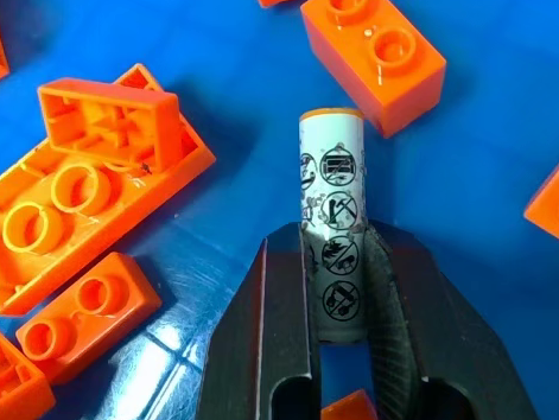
| the battery at (331, 233) depth (from camera) | 9.3 cm |
| depth reading for pixel (0, 369) | 10.2 cm |
| pixel (539, 64) depth from viewpoint | 10.4 cm |
| pixel (386, 142) distance to camera | 10.9 cm |
| real distance pixel (386, 127) to the battery at (331, 233) | 2.9 cm |
